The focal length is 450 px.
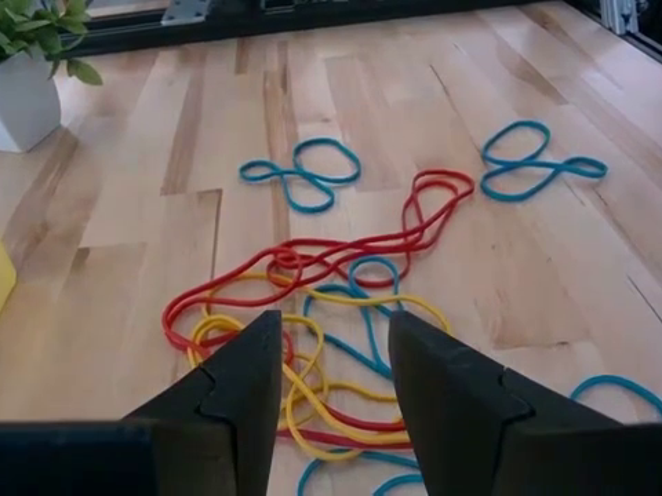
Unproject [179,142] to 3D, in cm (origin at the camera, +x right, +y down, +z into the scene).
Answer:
(-11.8, -8.2, 34.1)

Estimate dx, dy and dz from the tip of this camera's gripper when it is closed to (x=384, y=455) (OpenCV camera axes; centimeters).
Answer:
(1.8, 5.9, 6.1)

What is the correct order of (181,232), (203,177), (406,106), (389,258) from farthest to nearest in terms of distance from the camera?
(406,106), (203,177), (181,232), (389,258)

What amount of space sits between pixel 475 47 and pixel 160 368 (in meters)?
0.40

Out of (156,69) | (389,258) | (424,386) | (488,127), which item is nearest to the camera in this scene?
(424,386)

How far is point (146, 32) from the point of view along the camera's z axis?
0.47m

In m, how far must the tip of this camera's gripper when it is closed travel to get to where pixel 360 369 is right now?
0.09

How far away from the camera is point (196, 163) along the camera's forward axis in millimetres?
319

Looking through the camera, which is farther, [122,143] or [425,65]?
[425,65]

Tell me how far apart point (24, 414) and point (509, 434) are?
209 mm

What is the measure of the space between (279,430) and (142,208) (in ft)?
0.59

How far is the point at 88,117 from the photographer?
14.91 inches

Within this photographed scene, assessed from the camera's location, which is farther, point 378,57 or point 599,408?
point 378,57

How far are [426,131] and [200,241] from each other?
0.18m

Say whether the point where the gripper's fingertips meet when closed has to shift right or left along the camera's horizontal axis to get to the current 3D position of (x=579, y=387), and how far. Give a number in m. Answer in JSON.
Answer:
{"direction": "right", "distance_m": 0.100}

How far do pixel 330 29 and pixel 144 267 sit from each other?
361 mm

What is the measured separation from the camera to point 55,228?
0.903 feet

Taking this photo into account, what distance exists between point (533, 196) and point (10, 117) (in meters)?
0.37

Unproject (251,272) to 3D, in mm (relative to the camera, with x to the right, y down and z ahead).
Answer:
(-43, 13, 240)

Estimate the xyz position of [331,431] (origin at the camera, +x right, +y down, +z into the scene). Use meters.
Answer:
(0.000, 0.073, 0.178)

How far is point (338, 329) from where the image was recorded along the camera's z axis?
21.2 cm

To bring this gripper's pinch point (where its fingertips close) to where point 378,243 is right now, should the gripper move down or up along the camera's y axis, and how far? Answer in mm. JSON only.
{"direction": "up", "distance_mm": 23}

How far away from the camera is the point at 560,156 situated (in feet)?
1.00

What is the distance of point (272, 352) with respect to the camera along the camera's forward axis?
0.274 feet

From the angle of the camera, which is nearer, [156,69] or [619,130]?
[619,130]

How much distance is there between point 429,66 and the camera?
0.41 metres

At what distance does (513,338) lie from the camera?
0.679ft
